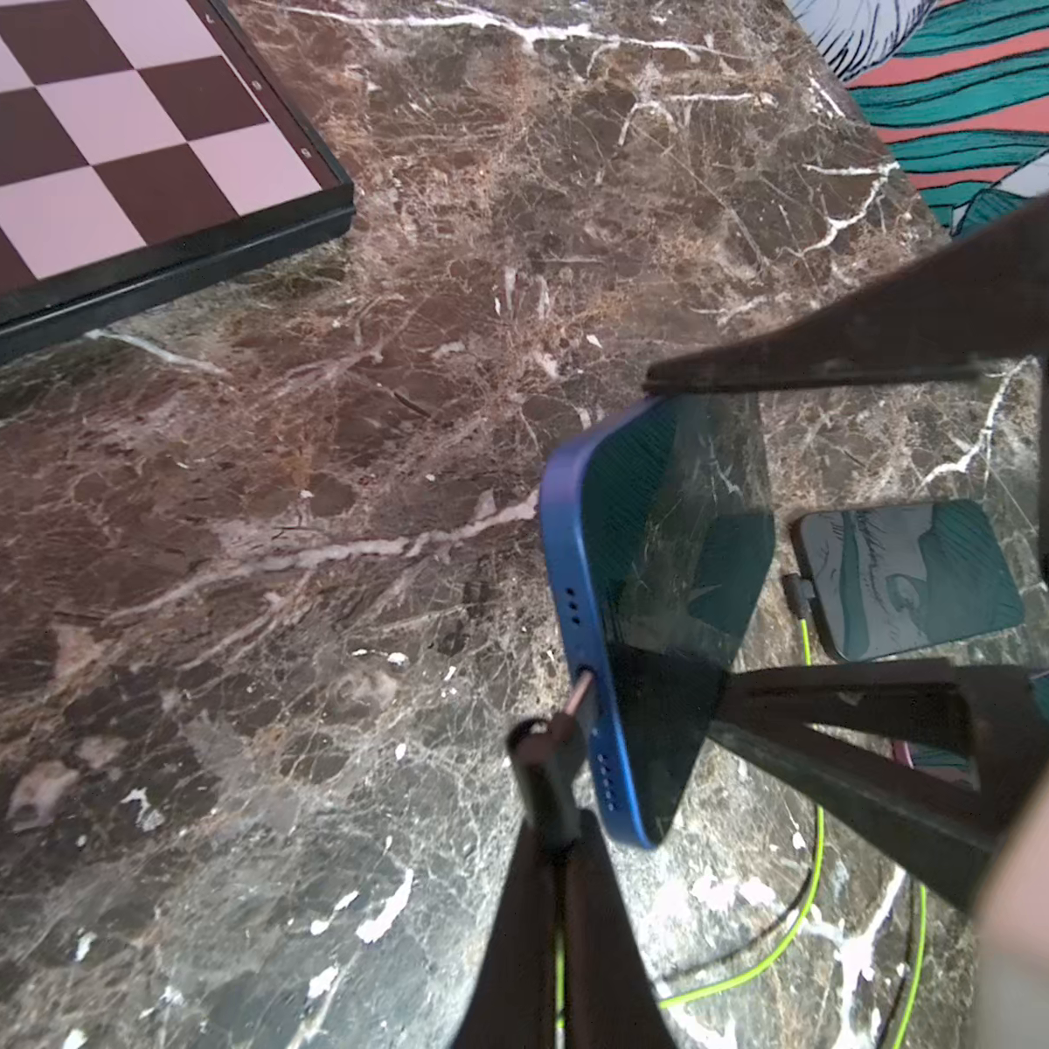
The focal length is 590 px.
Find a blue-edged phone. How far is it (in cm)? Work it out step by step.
Pixel: (658, 537)
Edges: (641, 402), (690, 772)
Span in pixels = sqrt((690 - 641)^2 + (772 - 402)^2) = 373 px
True span: about 7.0 cm
Depth = focal length * true span / span in pixels = 590 * 7.0 / 373 = 11.1 cm
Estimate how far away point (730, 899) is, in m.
0.227
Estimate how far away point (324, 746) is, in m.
0.192
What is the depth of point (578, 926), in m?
0.070
